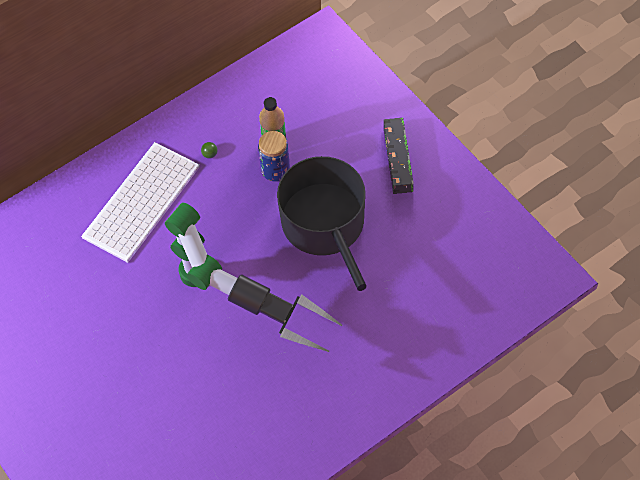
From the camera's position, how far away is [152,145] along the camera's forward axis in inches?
123.34

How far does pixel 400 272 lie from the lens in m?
2.960

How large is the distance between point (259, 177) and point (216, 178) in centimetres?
10.3

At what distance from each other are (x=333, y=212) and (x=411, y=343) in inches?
14.84

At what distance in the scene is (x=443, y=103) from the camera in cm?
403.6

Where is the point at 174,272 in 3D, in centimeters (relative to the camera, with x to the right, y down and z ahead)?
(-33.3, 7.4, 297.7)

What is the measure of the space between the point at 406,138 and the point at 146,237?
65.7 cm

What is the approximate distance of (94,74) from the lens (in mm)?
3034

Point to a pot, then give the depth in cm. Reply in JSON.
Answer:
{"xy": [323, 209], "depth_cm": 304.3}

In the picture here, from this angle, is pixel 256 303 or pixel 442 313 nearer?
pixel 256 303

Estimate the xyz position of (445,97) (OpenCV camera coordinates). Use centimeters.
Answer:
(39.0, -44.3, 404.7)

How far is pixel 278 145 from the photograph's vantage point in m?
2.993

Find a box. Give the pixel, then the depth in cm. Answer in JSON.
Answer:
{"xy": [398, 155], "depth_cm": 306.9}

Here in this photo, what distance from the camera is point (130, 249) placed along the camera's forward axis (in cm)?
299.4

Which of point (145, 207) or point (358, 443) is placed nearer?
point (358, 443)

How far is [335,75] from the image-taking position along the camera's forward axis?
323.5cm

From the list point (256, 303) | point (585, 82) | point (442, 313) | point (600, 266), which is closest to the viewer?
point (256, 303)

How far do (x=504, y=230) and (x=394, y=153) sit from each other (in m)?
0.317

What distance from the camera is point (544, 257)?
9.738 feet
